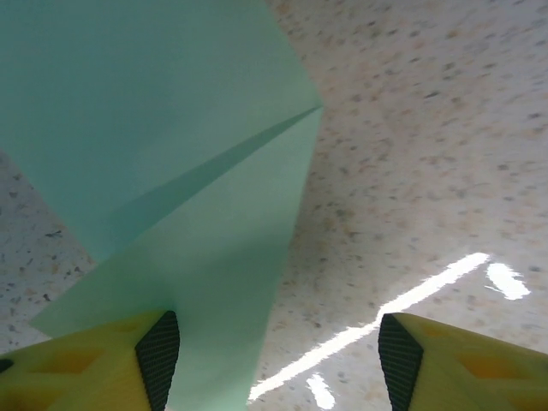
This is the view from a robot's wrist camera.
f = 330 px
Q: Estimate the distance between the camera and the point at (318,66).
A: The camera is separated from the point at (318,66) by 4.8in.
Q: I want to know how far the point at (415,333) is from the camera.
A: In camera coordinates, the point at (415,333) has a depth of 2.9in.
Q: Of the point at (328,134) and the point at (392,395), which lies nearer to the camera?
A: Out of the point at (328,134) and the point at (392,395), closest to the camera is the point at (392,395).
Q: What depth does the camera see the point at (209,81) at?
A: Seen from the camera, the point at (209,81) lies at a depth of 4.8in.
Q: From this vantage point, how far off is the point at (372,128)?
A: The estimated depth of the point at (372,128) from the camera is 4.9in.
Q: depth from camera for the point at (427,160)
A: The distance from the camera to the point at (427,160) is 4.9in.
